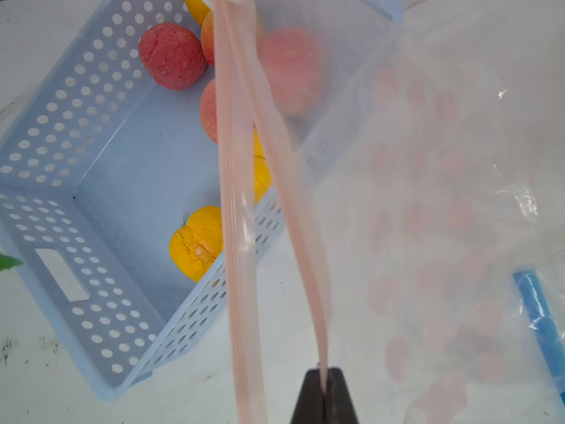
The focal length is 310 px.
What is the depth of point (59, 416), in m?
0.321
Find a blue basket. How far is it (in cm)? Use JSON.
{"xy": [95, 173], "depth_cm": 35.2}
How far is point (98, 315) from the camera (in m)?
0.263
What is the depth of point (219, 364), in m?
0.288
